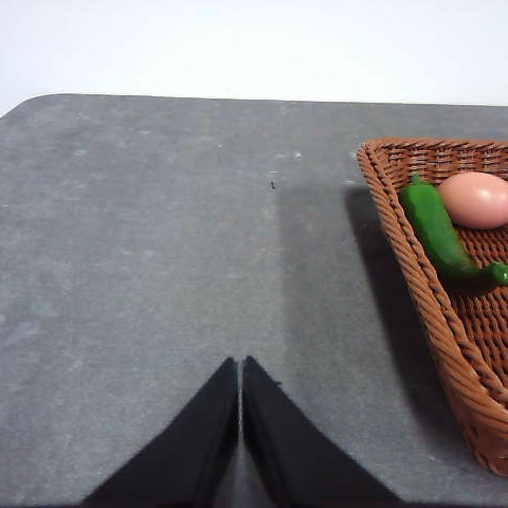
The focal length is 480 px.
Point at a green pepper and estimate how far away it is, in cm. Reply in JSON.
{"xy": [459, 274], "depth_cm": 29.3}
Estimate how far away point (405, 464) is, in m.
0.230
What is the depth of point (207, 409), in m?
0.093
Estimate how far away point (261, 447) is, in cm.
8.7
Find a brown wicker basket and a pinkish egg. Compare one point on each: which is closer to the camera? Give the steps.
Brown wicker basket: at (500, 343), depth ≈ 28.5 cm
Pinkish egg: at (481, 201), depth ≈ 37.3 cm
Depths: 28.5 < 37.3
Answer: brown wicker basket
